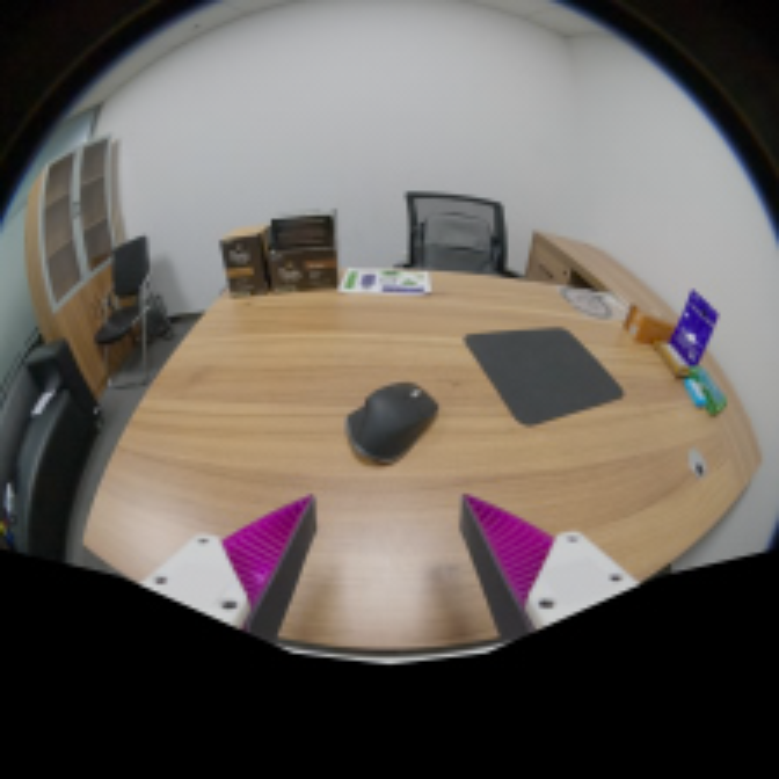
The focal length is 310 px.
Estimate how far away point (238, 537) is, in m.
0.10
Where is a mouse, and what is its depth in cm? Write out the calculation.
Pixel: (394, 419)
Edge pixels: (369, 400), (413, 444)
Apparent size = sqrt((413 - 369)^2 + (444 - 400)^2) = 62 px
True size: about 6.9 cm
Depth = focal length * true size / apparent size = 310 * 6.9 / 62 = 34.5 cm
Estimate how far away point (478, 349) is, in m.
0.48
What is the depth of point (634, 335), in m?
0.55
